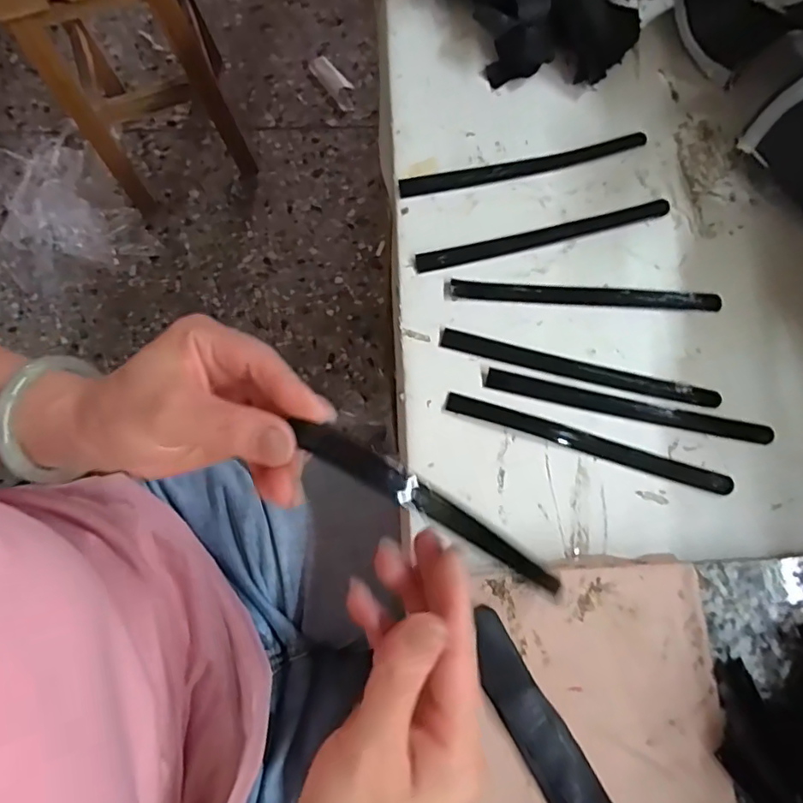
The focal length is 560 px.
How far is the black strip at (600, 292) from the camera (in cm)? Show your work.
Opposite edges: (445, 289), (721, 303)
Real size ≈ 18.5 cm
Size in pixels = sqrt((721 - 445)^2 + (303 - 289)^2) = 276 px
Distance = focal length * real size / size in pixels = 560 * 18.5 / 276 = 37.5 cm
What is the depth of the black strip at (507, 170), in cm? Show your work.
Opposite edges: (399, 192), (645, 142)
Real size ≈ 17.8 cm
Size in pixels = sqrt((645 - 399)^2 + (192 - 142)^2) = 251 px
Distance = focal length * real size / size in pixels = 560 * 17.8 / 251 = 39.7 cm
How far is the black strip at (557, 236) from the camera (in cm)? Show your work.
Opposite edges: (413, 266), (669, 207)
Real size ≈ 18.1 cm
Size in pixels = sqrt((669 - 413)^2 + (266 - 207)^2) = 263 px
Distance = focal length * real size / size in pixels = 560 * 18.1 / 263 = 38.5 cm
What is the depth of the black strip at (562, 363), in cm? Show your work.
Opposite edges: (440, 337), (720, 404)
Real size ≈ 18.6 cm
Size in pixels = sqrt((720 - 440)^2 + (404 - 337)^2) = 288 px
Distance = focal length * real size / size in pixels = 560 * 18.6 / 288 = 36.2 cm
